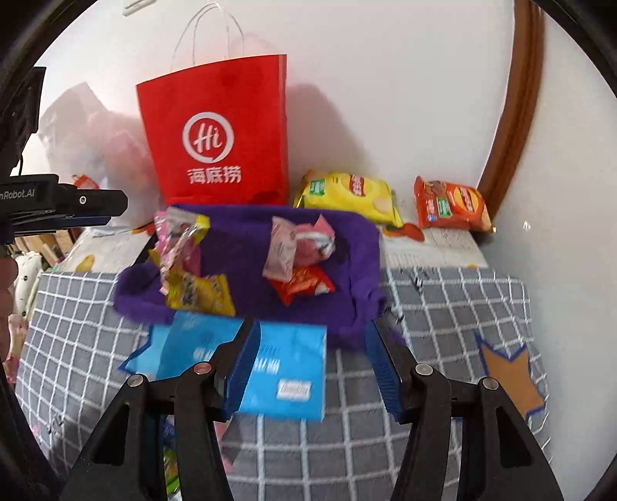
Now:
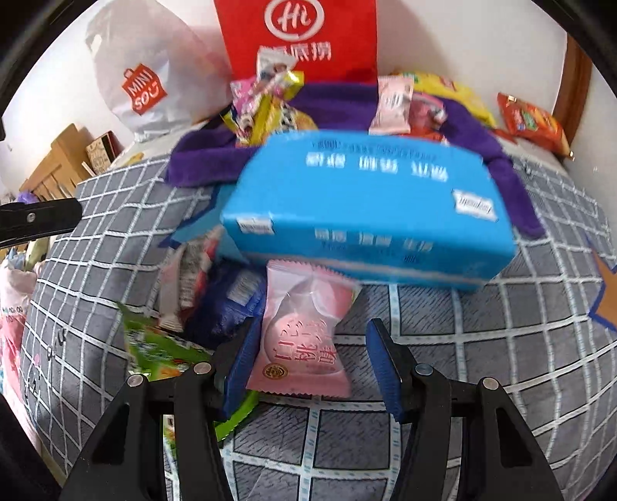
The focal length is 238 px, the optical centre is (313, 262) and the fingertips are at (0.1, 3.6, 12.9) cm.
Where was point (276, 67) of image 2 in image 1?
[182, 225]
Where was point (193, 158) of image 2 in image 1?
[131, 305]
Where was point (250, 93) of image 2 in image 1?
[165, 247]
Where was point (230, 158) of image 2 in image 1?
[156, 313]
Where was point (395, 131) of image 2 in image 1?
[279, 279]
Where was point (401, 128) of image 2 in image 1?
[284, 277]
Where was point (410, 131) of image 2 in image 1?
[293, 278]
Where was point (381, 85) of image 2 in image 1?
[273, 228]
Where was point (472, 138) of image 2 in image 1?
[355, 269]
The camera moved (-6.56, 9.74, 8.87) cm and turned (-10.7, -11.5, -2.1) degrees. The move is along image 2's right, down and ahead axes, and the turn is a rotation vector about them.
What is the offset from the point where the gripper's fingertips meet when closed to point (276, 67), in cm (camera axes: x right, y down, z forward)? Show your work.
In image 1: (182, 225)
Lens distortion: too large to triangulate
Estimated depth ≈ 17.4 cm
Right of the camera ≈ -3.7 cm
Down from the camera ≈ -19.2 cm
Offset = (right, down, depth) - fingertips = (-3.7, -19.2, 17.4) - (0.1, 3.6, 12.9) = (-3.8, -22.8, 4.5) cm
Would closing now pinch that exact spot? no
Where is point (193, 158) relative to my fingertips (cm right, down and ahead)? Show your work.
In image 1: (131, 305)
Lens distortion: too large to triangulate
Estimated depth ≈ 18.9 cm
Right of the camera ≈ -11.4 cm
Down from the camera ≈ -9.9 cm
Offset = (right, down, depth) - fingertips = (-11.4, -9.9, 18.9) - (0.1, 3.6, 12.9) = (-11.5, -13.5, 6.0) cm
Would closing now pinch that exact spot? no
